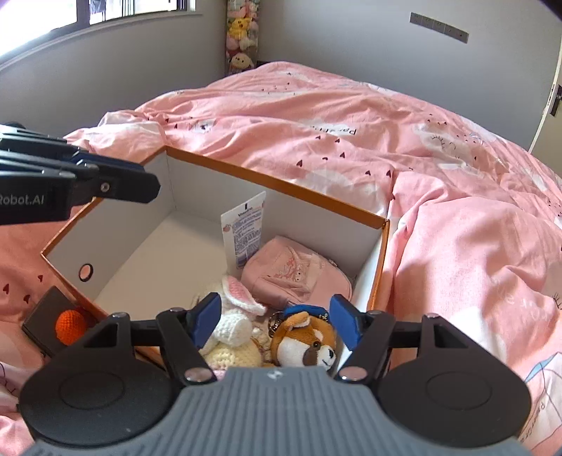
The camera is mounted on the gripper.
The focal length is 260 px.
Input: Roughly how far is the bed at pixel (457, 228) from pixel (216, 64) in the actual scene (mm)? Digits only.
Output: 2230
Input: How far is the point at pixel (306, 346) from me, looking through this camera (mm)? Digits only.
Output: 219
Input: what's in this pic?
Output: A black gripper is over a bed with rumpled pink bedding, where an open box with a white inside holds plush toys and a pink pouch-like item.
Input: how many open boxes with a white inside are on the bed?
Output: just one
Input: From where this photo was taken, how far away is the bed at pixel (457, 228) (mm)? Digits only.
Output: 269
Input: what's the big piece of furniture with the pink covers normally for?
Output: It's a bed, used for sleeping or resting.
